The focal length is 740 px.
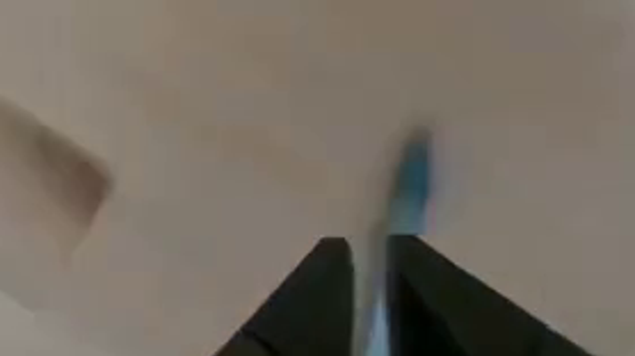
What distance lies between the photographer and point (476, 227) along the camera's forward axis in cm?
17.1

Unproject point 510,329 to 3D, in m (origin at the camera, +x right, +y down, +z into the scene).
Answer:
(0.019, 0.015, 0.076)

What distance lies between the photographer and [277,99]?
163 mm

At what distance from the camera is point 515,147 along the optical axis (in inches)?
6.42

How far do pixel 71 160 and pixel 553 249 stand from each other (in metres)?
0.11

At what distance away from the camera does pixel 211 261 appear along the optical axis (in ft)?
0.59

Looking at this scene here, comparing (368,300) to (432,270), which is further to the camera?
(368,300)

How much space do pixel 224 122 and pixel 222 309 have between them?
0.161 ft

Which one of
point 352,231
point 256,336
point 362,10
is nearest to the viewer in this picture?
point 256,336

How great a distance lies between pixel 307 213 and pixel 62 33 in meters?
0.07

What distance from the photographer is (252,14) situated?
15.6 cm

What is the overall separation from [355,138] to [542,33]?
0.04 meters

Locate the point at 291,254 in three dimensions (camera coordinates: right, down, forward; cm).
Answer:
(-0.7, 1.8, 17.8)

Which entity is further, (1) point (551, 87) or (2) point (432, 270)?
(1) point (551, 87)

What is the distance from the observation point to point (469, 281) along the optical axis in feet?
0.29

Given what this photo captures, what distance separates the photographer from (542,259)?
173mm

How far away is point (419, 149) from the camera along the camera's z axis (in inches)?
6.50

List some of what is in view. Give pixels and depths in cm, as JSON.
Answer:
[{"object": "slim blue-grey stick", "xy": [410, 176], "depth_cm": 16.8}]
